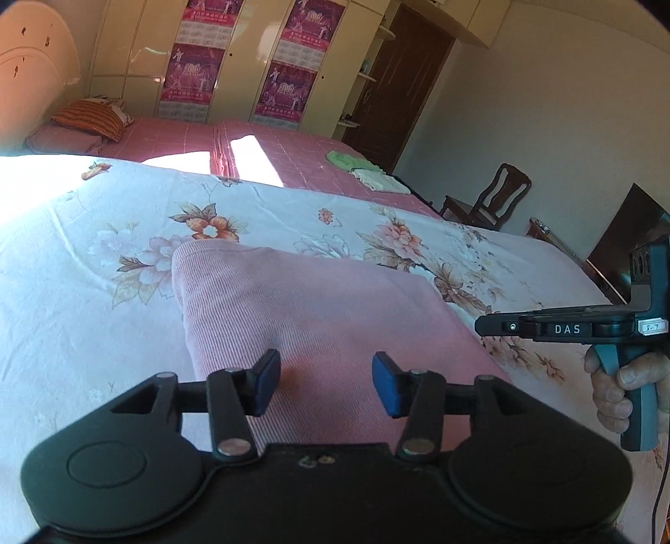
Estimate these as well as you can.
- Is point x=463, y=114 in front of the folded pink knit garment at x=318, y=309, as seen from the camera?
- Nope
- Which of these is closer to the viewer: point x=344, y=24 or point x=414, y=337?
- Point x=414, y=337
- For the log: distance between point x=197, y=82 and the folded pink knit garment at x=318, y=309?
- Around 2266 millimetres
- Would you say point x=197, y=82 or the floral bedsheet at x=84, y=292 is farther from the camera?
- Point x=197, y=82
